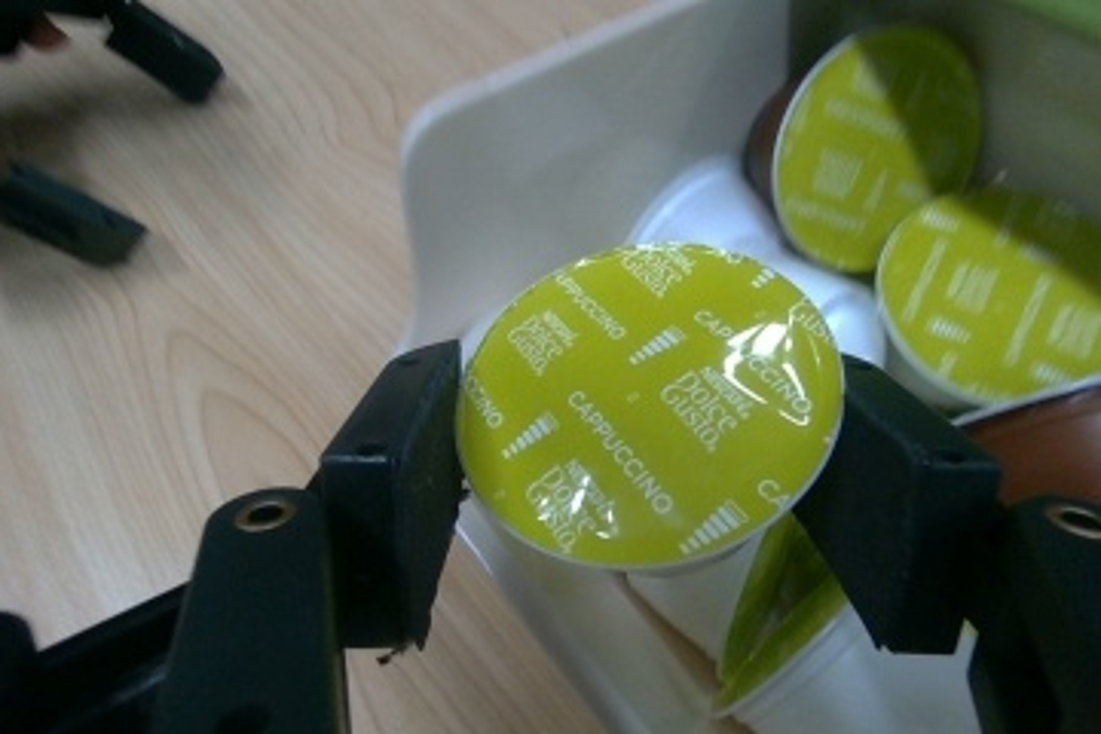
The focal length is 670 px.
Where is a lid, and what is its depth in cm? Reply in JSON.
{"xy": [652, 405], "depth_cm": 8.2}
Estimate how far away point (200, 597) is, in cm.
5.5
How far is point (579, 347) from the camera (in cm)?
8.9
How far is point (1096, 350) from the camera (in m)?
0.137
